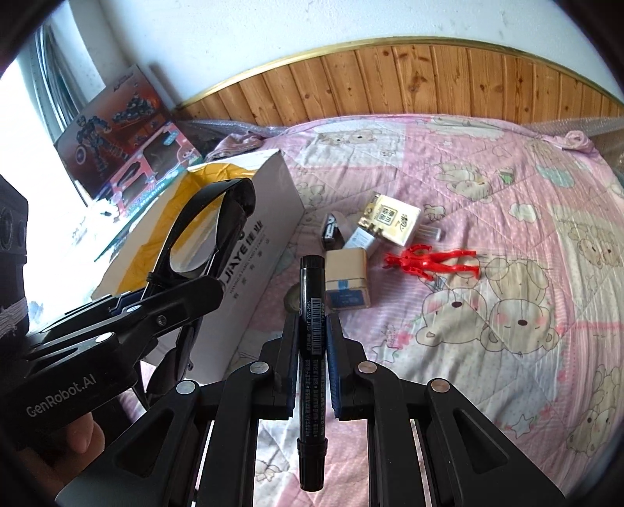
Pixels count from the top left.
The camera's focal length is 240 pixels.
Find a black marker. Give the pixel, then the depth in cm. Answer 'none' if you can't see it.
(311, 281), 13 centimeters
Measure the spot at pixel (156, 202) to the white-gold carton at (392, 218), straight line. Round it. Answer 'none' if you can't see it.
About 40 centimeters.
